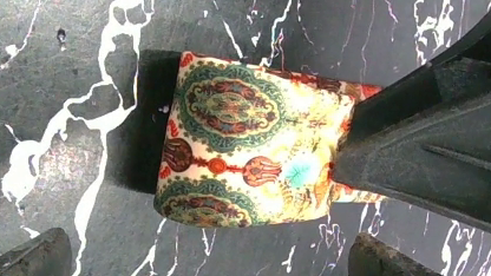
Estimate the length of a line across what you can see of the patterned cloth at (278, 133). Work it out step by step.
Actual size ≈ 5.5 cm
Edge pixels: (262, 224), (290, 73)
Size in pixels = √((290 - 262)² + (224 - 73)²) = 154 px
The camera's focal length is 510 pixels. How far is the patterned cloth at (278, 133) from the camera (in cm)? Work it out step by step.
Depth = focal length × actual size / size in pixels = 510 × 5.5 / 154 = 18.2 cm
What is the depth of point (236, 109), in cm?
16.9
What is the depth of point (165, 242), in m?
0.215
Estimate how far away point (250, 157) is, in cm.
17.5
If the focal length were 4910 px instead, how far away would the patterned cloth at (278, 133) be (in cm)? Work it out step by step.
Depth = focal length × actual size / size in pixels = 4910 × 5.5 / 154 = 175.4 cm
